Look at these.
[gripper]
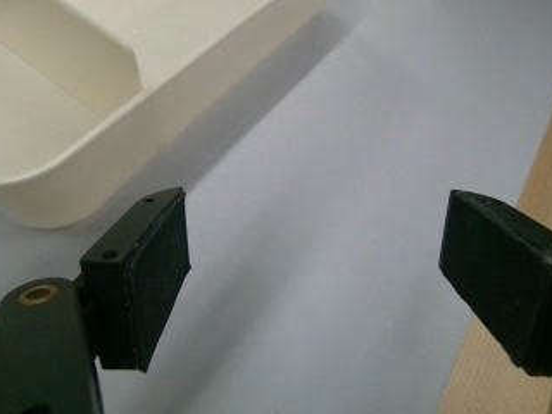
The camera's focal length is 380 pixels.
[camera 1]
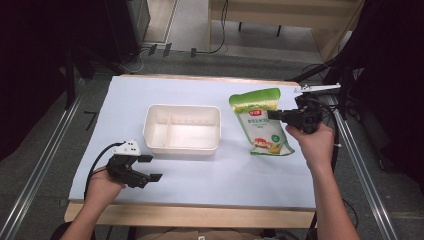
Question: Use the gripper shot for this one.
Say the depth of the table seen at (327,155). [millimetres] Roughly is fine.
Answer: It's roughly 192 mm from the lens.

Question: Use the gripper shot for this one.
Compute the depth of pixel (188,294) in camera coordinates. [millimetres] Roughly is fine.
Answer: It's about 151 mm away.

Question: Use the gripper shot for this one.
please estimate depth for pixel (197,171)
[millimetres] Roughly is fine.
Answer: Maybe 176 mm.

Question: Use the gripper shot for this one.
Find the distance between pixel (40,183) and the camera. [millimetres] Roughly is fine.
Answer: Roughly 109 mm.

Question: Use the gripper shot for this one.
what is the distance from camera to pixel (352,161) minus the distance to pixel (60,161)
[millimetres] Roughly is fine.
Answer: By about 85 mm.

